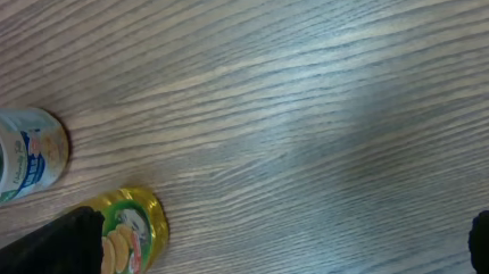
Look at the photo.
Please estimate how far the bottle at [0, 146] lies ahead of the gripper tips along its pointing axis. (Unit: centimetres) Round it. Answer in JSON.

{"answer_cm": 12}

